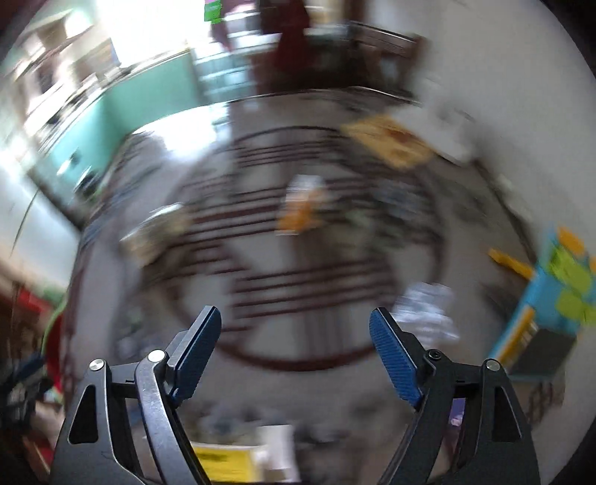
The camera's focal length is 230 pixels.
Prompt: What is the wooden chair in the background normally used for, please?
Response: It is normally used for sitting on.

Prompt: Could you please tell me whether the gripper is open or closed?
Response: It is open.

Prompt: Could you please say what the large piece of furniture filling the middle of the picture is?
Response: A table with a patterned top.

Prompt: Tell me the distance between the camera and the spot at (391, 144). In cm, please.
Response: 38.6 cm

